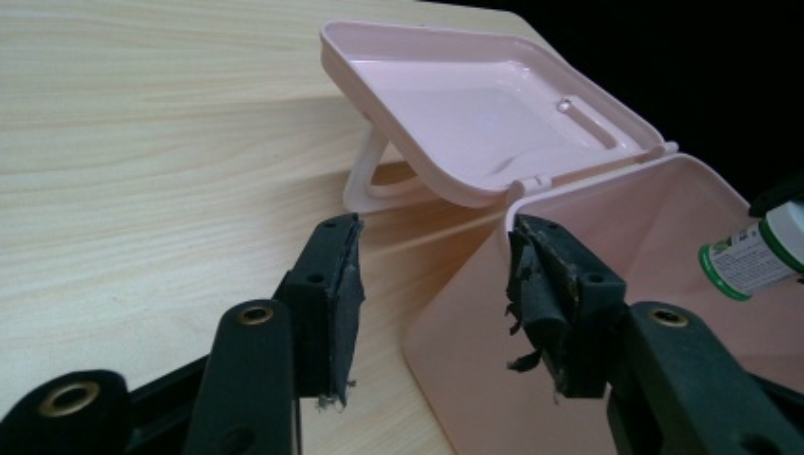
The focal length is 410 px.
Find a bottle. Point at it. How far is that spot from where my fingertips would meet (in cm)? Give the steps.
Where the fingertips would meet: pixel (438, 234), depth ≈ 11.2 cm
Bottle: pixel (753, 260), depth ≈ 23.3 cm
Forward = object depth − fingertip depth = 23.3 − 11.2 = 12.1 cm
Right of the fingertips ≈ 19.1 cm
Down from the fingertips ≈ 1.7 cm
Total distance = √(forward² + right² + down²) = √(12.1² + 19.1² + 1.7²) = 22.7 cm
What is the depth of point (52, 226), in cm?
22.1
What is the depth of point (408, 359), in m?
0.249
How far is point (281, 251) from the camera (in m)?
0.265
